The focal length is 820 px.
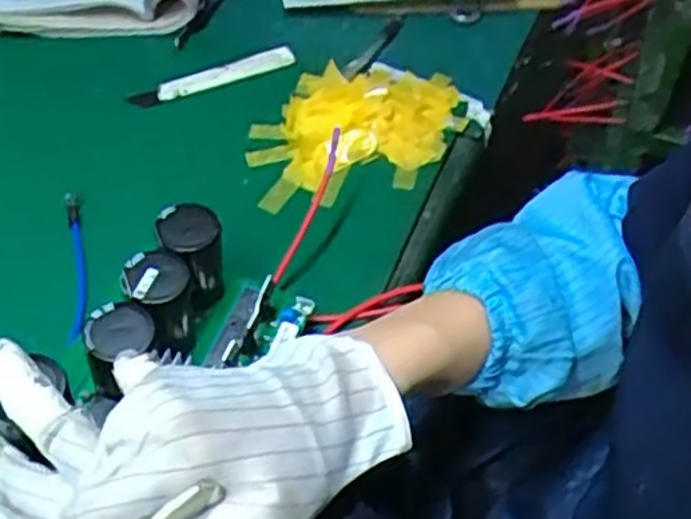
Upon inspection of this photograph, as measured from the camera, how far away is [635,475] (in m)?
0.284

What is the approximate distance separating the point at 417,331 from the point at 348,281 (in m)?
0.146

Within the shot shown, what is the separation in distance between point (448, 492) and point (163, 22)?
42.4cm

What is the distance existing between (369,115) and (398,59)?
0.314ft

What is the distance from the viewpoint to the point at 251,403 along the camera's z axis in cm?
30.4

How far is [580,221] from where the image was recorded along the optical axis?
0.419 meters

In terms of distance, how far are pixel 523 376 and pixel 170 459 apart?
0.623ft

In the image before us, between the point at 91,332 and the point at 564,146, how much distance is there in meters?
0.787

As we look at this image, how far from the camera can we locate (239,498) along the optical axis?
0.946ft

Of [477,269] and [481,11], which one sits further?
[481,11]

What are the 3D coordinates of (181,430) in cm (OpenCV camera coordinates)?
(-5.7, 5.9, 28.3)

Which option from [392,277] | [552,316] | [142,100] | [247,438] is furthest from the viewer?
[142,100]

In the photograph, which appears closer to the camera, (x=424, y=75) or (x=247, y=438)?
(x=247, y=438)

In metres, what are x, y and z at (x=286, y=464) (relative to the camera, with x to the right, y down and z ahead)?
(-0.021, 0.074, 0.294)

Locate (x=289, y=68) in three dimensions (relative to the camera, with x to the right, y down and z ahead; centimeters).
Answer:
(-4.4, -15.0, 64.7)

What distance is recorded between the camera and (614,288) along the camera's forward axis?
0.401 m

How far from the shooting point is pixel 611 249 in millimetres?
399

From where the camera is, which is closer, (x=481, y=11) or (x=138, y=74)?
(x=138, y=74)

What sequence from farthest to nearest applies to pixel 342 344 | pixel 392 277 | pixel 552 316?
pixel 392 277 → pixel 552 316 → pixel 342 344

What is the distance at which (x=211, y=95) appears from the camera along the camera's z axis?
631 millimetres

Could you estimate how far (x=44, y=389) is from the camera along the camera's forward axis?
13.57 inches

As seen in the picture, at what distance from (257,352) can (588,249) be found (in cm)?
18.5

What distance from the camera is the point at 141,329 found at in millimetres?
386
